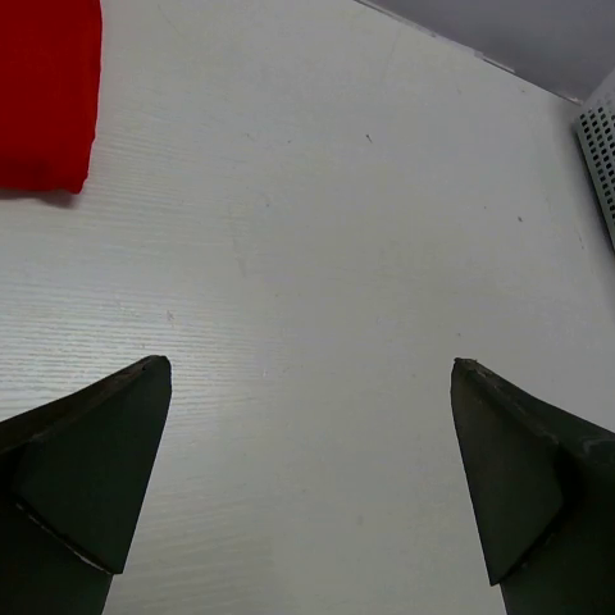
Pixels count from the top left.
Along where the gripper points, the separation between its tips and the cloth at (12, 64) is 8.5 in.
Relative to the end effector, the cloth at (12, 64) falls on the left.
